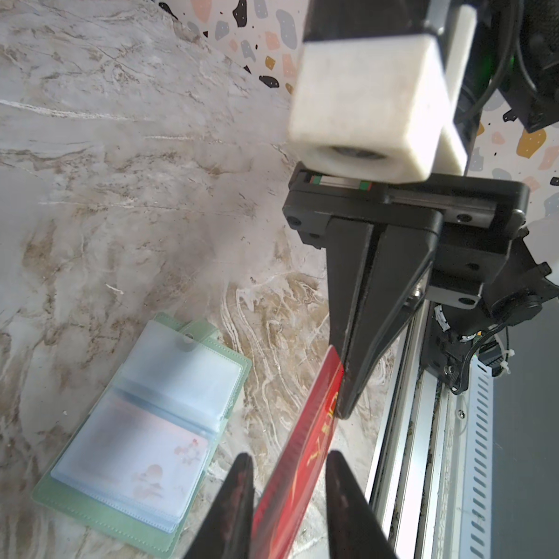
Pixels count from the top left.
Centring the flowered card at x=137, y=460 horizontally in the frame: does it need to travel right or left? Right
Relative to the photo, should the mint-green card holder at x=180, y=373 be pushed down or up so it arrives at the flowered card at x=137, y=460? Down
How should the gripper move laterally to back off from the mint-green card holder at x=180, y=373: to the right or to the left? Right
